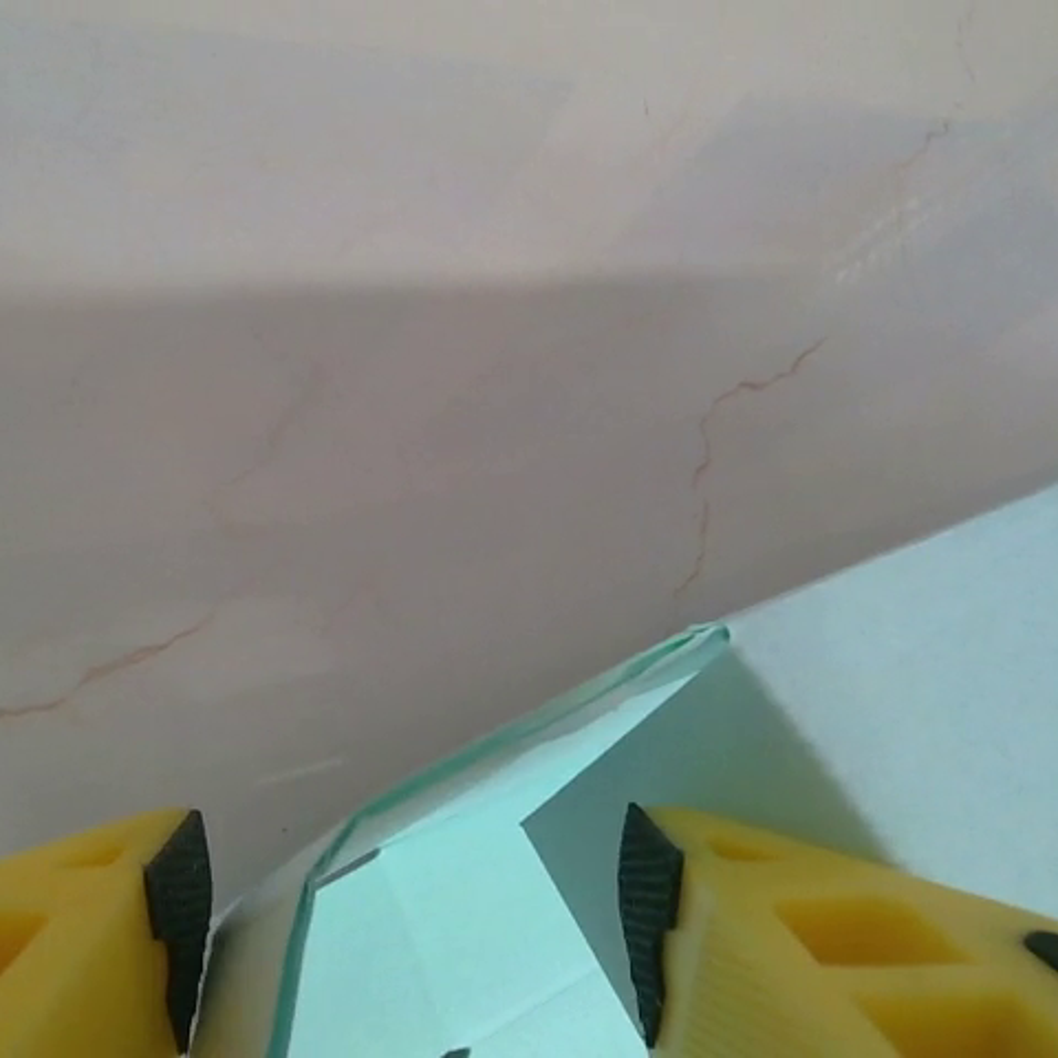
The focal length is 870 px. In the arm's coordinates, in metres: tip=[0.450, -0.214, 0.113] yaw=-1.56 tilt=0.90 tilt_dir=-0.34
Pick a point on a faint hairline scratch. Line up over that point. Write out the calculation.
Faint hairline scratch: at (148, 651)
Spot straight below the gripper: (230, 862)
Gap right in the picture ≈ -0.020 m
Gap up in the picture ≈ 0.041 m
Picture right, in the arm's axes = (cos(yaw), sin(yaw)) = (cos(-1.56), sin(-1.56)) = (0.011, -1.000)
Picture up, in the arm's axes = (-sin(yaw), cos(yaw)) = (1.000, 0.011)
Move = gap right × picture right + gap up × picture up = -0.020 × (0.011, -1.000) + 0.041 × (1.000, 0.011) = (0.041, 0.020) m
Target = tip + move = (0.450, -0.214) + (0.041, 0.020) = (0.491, -0.194) m
Distance to move = √(0.041² + 0.020²) = 0.046 m
Lined up before moving (within 0.02 m)? 0.046 ≥ 0.02, so no
